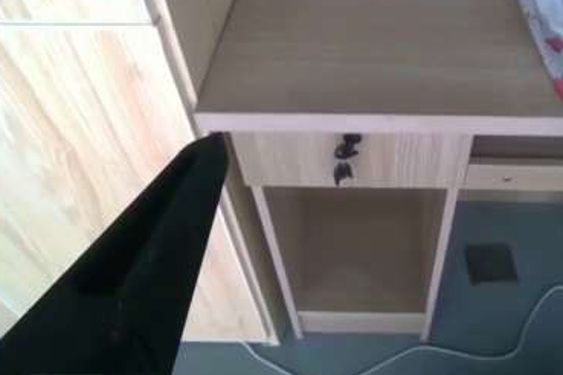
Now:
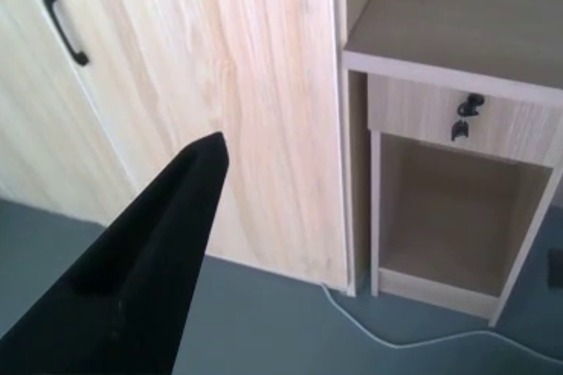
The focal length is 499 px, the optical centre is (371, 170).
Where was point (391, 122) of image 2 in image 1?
[269, 175]
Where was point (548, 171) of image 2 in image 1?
[443, 192]
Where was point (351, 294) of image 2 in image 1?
[274, 344]
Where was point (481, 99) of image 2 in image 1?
[358, 137]
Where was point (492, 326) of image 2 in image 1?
[424, 340]
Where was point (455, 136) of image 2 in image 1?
[339, 179]
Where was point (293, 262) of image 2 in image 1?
[203, 329]
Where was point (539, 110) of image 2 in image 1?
[420, 137]
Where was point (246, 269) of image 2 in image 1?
hidden
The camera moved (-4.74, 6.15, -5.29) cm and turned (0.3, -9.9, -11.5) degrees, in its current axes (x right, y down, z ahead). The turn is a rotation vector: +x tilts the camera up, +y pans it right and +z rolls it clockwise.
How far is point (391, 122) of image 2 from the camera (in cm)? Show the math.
In image 1: (269, 175)
Lens distortion: small
Without the rotation = (269, 175) rotated by (-0.3, 9.9, 11.5) degrees = (357, 166)
Disparity in y = 166 - 122 = 44 px
Pixels from centre = 166 - 170 = -4 px
Depth = (focal length × move down - pixels from centre × move ahead) / disparity = (499 × 6.15 - (-4) × (-5.29)) / 44 = (3068.85 - 21.16) / 44 = 3047.69 / 44 = 69.3 cm
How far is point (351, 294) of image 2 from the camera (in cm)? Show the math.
In image 1: (274, 344)
Lens distortion: small
Without the rotation = (274, 344) rotated by (-0.3, 9.9, 11.5) degrees = (329, 329)
Disparity in y = 329 - 294 = 35 px
Pixels from centre = 329 - 170 = 159 px
Depth = (focal length × move down - pixels from centre × move ahead) / disparity = (499 × 6.15 - 159 × (-5.29)) / 35 = (3068.85 - (-841.11)) / 35 = 3909.96 / 35 = 111.7 cm
